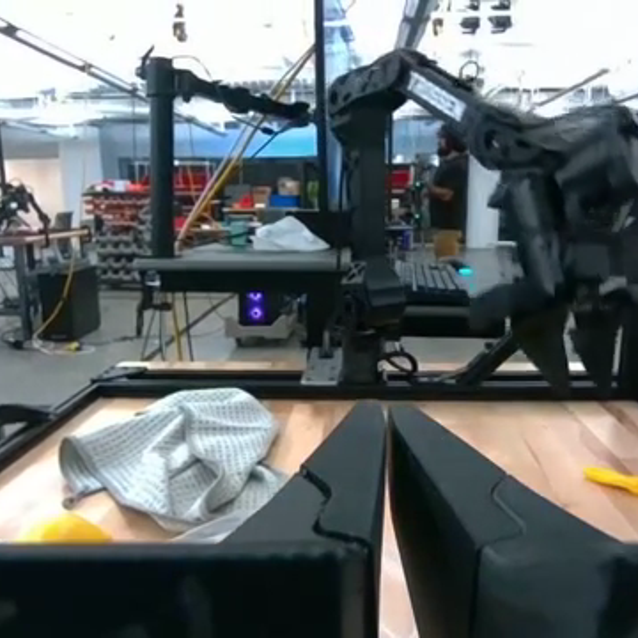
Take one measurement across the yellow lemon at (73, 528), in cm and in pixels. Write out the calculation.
Real size ≈ 5.1 cm
Endpoints: (29, 528), (100, 528)
Size in the image = 100 − 29 = 71 px
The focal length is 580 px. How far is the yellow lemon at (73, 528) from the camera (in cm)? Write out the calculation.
Distance from the camera = focal length × real size ÷ size in the image = 580 × 5.1 ÷ 71 = 41.7 cm
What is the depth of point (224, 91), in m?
1.22
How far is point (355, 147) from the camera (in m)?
0.72
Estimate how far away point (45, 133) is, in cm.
488.4
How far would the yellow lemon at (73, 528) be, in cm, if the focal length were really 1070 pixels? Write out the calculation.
Distance from the camera = focal length × real size ÷ size in the image = 1070 × 5.1 ÷ 71 = 76.9 cm
